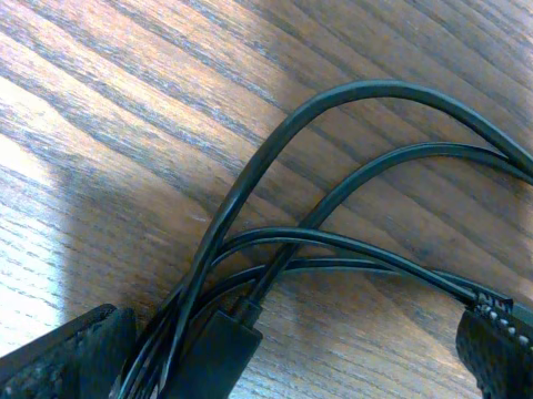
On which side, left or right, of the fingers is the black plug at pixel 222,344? left
